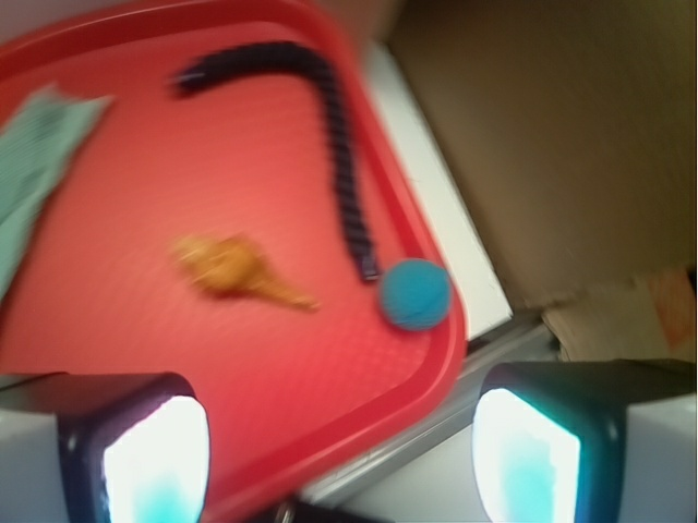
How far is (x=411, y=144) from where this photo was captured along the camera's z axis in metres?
0.264

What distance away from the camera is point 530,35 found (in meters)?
0.177

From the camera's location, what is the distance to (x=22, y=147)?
184 mm

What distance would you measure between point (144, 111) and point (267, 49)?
92 millimetres

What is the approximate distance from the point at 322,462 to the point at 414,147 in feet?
0.712

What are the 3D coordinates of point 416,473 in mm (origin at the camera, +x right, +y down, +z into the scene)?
(50, 123, 209)

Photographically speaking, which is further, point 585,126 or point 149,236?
point 149,236

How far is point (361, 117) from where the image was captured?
0.239m

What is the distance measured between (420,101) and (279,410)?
23.8 centimetres

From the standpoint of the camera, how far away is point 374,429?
7.66 inches

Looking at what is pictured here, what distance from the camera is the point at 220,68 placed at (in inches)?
8.94

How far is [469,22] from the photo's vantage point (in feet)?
0.678

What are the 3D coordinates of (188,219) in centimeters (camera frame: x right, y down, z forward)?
(-8.4, -2.8, 20.9)

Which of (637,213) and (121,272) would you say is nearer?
(637,213)

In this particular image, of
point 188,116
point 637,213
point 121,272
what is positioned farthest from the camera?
point 188,116

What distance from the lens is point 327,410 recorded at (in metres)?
0.203

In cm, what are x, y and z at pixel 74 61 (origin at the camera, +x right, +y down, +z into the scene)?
(-16.5, -13.2, 21.2)

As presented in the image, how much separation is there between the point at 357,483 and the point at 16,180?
0.249 meters

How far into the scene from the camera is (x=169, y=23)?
0.750ft

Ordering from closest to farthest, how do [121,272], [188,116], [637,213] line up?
[637,213], [121,272], [188,116]

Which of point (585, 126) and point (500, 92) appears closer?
point (585, 126)

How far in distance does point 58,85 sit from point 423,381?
0.288 metres

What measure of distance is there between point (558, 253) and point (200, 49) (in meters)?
0.269
